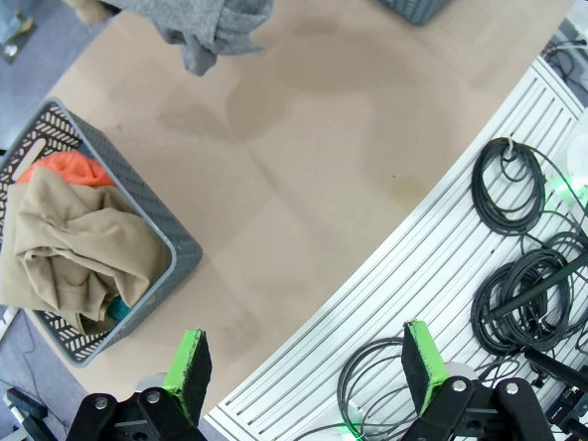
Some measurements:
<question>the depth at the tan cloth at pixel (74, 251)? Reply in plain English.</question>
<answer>Along the camera's viewing axis, the tan cloth at pixel (74, 251) is 33.2 cm out.</answer>
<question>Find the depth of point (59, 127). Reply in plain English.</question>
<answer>From the look of it, point (59, 127) is 44.1 cm from the camera.</answer>
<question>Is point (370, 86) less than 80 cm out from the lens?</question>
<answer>Yes</answer>
